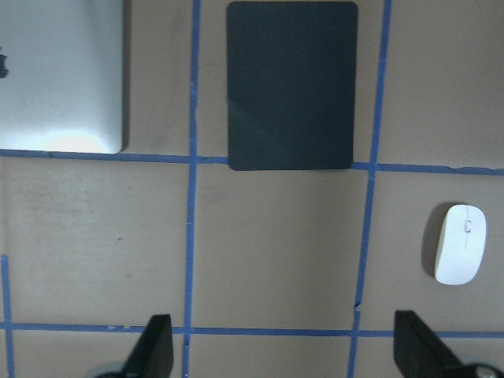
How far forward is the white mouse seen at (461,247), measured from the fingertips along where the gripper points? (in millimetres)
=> 328 millimetres more.
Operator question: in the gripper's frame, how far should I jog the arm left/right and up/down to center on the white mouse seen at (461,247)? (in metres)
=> You'd move 0.266 metres to the right and 0.058 metres down.
